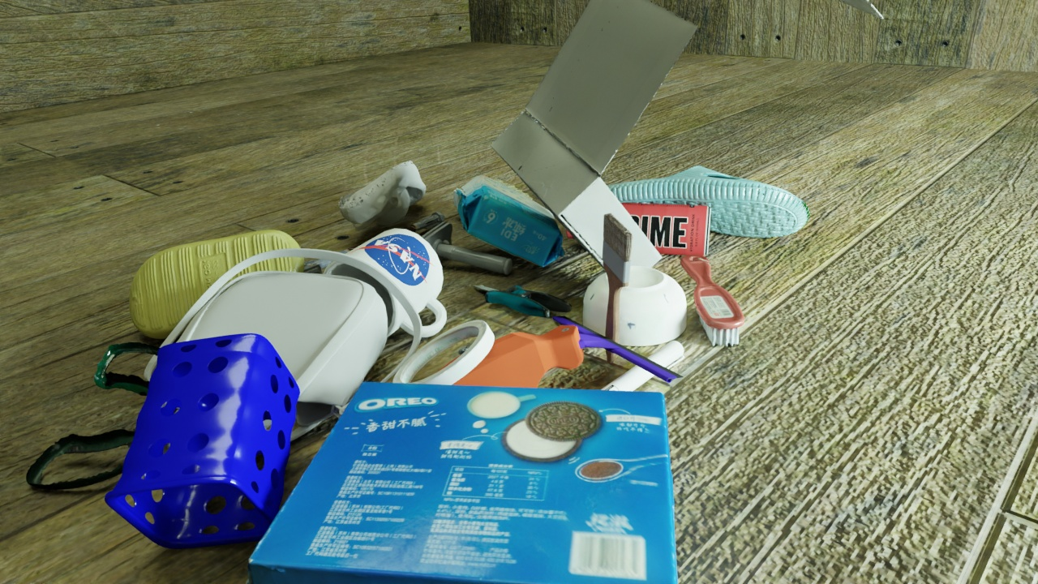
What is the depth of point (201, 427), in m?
0.455
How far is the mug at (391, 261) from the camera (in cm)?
76.4
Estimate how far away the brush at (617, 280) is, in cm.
65.4
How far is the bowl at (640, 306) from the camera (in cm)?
75.1
